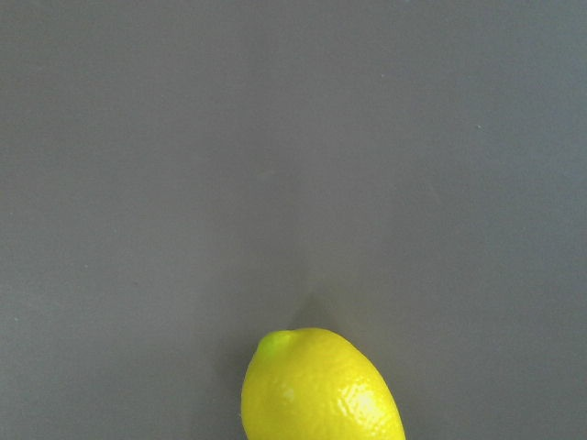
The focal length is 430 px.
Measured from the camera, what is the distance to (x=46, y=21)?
0.192m

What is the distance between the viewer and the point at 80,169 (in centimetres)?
20.3

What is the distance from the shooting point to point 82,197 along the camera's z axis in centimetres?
20.5

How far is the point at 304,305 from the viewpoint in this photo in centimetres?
21.5

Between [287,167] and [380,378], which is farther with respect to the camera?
[287,167]

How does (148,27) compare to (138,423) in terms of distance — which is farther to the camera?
(138,423)

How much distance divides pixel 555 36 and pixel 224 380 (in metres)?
0.233

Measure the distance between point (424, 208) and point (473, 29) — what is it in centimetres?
8.5

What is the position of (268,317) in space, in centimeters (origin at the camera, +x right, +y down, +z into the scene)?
(-1.3, 4.8, 21.6)

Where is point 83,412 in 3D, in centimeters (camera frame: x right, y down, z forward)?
(-11.0, 9.9, 22.2)

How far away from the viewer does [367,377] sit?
0.572 feet

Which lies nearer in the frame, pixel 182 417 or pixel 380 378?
pixel 380 378

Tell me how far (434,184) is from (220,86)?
112mm

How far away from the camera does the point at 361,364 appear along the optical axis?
17.9cm

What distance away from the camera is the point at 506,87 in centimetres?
20.1

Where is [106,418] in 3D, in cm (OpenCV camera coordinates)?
(-9.8, 10.3, 22.3)

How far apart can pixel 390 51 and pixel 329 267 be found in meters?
0.106

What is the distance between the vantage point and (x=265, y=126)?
0.201 m

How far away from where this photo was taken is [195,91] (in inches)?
7.80

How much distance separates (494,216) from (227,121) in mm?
138

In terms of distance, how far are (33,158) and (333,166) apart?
0.142 meters
